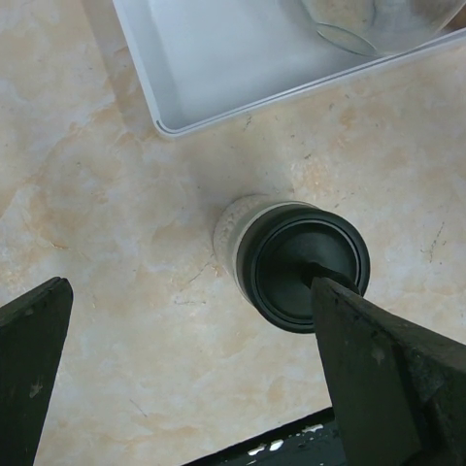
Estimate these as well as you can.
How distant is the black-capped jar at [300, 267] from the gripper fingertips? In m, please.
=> about 0.072m
